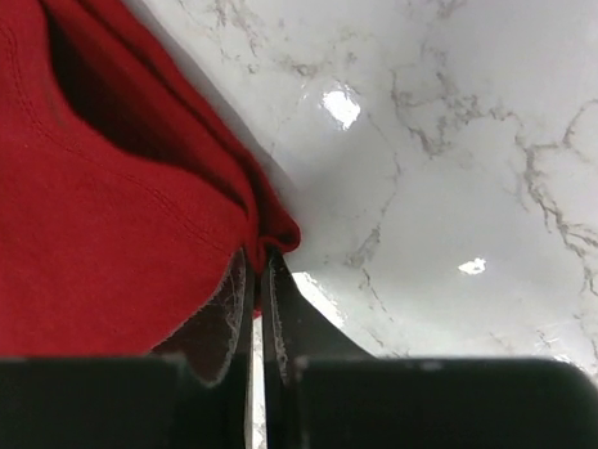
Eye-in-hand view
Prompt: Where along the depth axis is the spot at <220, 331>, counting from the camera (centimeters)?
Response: Approximately 8.9cm

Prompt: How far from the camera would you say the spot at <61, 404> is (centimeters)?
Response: Approximately 3.2cm

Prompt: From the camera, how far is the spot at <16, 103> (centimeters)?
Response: Approximately 15.2cm

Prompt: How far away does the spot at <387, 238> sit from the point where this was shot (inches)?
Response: Approximately 5.2in

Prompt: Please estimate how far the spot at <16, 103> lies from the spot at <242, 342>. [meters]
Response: Approximately 0.119m

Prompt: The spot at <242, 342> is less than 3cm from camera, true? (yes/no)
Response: No

